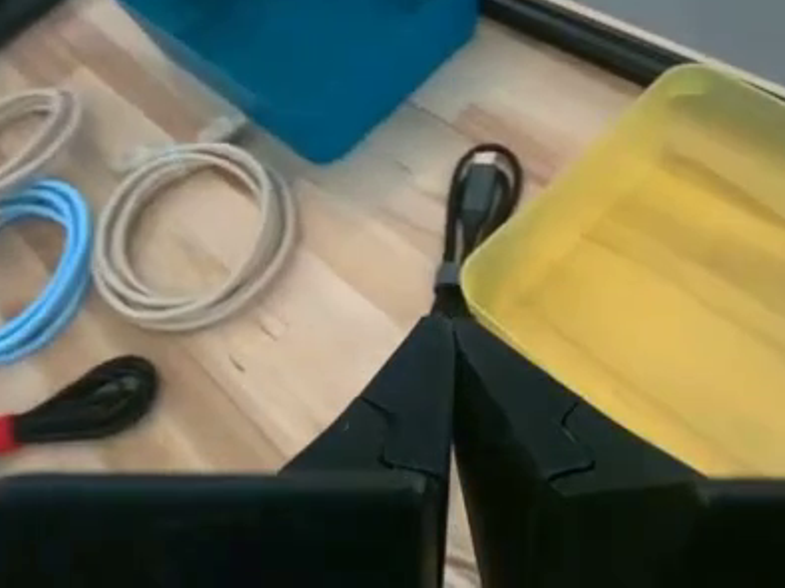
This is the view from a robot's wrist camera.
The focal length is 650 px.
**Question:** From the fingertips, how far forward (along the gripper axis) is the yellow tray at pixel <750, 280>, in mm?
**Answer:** 221

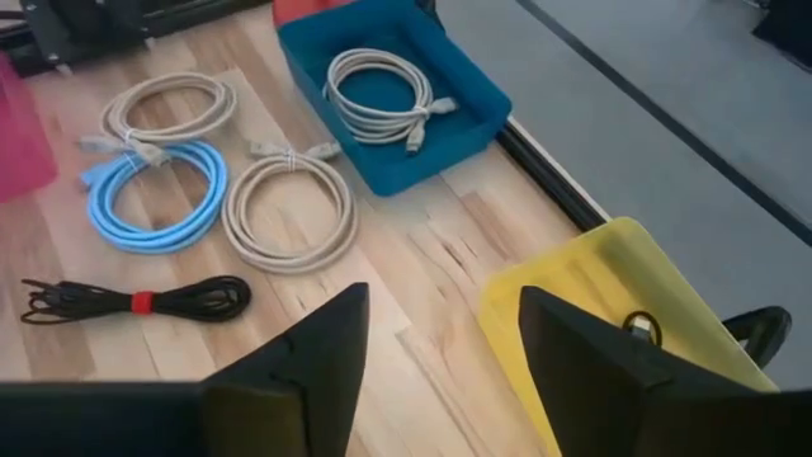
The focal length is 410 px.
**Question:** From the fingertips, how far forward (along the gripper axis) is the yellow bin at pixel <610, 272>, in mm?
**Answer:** 312

